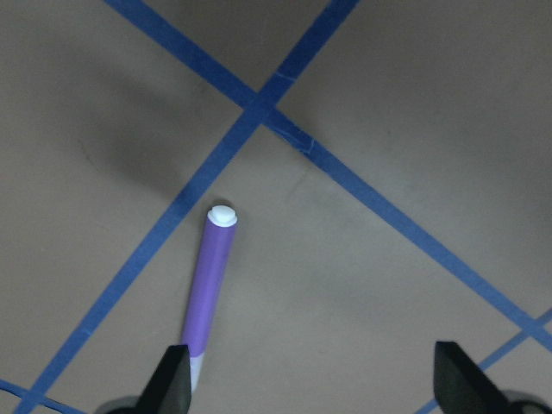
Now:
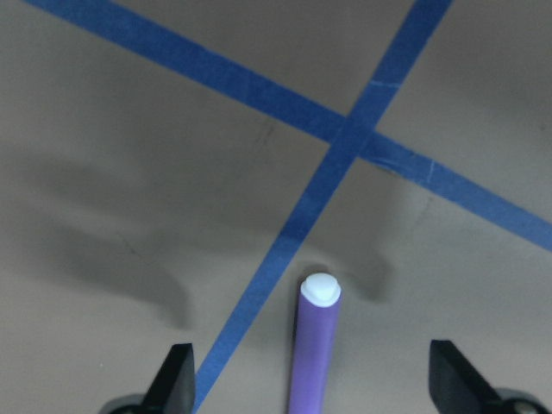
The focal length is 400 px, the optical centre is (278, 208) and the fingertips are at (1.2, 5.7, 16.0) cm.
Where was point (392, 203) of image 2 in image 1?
[282, 163]
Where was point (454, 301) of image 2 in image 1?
[319, 250]
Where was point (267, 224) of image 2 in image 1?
[191, 160]
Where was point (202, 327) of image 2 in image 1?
[130, 232]
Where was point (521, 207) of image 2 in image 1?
[372, 187]
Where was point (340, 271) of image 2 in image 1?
[238, 207]
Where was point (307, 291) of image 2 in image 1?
[212, 216]
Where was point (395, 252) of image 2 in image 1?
[280, 202]
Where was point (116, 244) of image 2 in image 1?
[77, 149]
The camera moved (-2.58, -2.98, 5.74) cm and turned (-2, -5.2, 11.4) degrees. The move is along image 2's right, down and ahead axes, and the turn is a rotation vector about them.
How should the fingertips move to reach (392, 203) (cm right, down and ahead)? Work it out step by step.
In image 1: (282, 163)
Lens distortion: small
Corrected for the turn = (282, 163) rotated by (2, 5.2, -11.4) degrees = (308, 145)
Parallax in x = 308 - 392 = -84 px
Pixels from centre = 308 - 278 = 30 px
Depth = (focal length · move right - pixels from centre · move ahead) / parallax = (400 · (-2.58) - 30 · 5.74) / (-84) = (-1032 - 172.2) / (-84) = -1204.2 / (-84) = 14.3 cm
Right of the camera = (x - centre x) · depth / focal length = (392 - 278) · 14.3 / 400 = 4.1 cm
Down from the camera = (y - centre y) · depth / focal length = (203 - 208) · 14.3 / 400 = -0.2 cm
From the fingertips = (right, down, depth) - fingertips = (4.1, -0.2, 14.3) - (1.2, 5.7, 16.0) = (2.9, -5.9, -1.7) cm
Between the fingers? no
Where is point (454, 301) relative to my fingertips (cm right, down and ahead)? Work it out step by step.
In image 1: (319, 250)
Lens distortion: small
Corrected for the turn = (319, 250) rotated by (2, 5.2, -11.4) degrees = (362, 224)
Parallax in x = 362 - 454 = -92 px
Pixels from centre = 362 - 278 = 84 px
Depth = (focal length · move right - pixels from centre · move ahead) / parallax = (400 · (-2.58) - 84 · 5.74) / (-92) = (-1032 - 482.16) / (-92) = -1514.16 / (-92) = 16.5 cm
Right of the camera = (x - centre x) · depth / focal length = (454 - 278) · 16.5 / 400 = 7.3 cm
Down from the camera = (y - centre y) · depth / focal length = (301 - 208) · 16.5 / 400 = 3.8 cm
From the fingertips = (right, down, depth) - fingertips = (7.3, 3.8, 16.5) - (1.2, 5.7, 16.0) = (6.1, -1.9, 0.5) cm
Between the fingers? no
